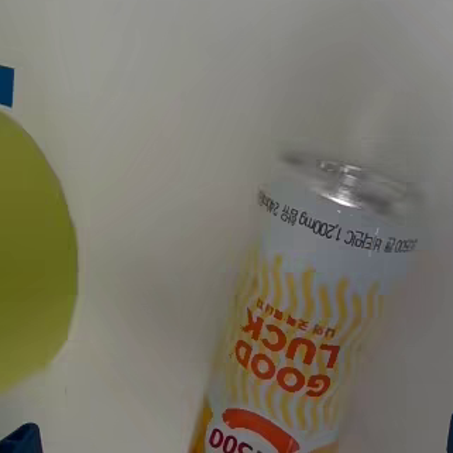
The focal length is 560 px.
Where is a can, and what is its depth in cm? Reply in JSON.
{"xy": [325, 261], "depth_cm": 15.1}
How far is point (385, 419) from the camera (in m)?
0.207
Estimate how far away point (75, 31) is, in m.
0.243
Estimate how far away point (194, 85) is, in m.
0.219
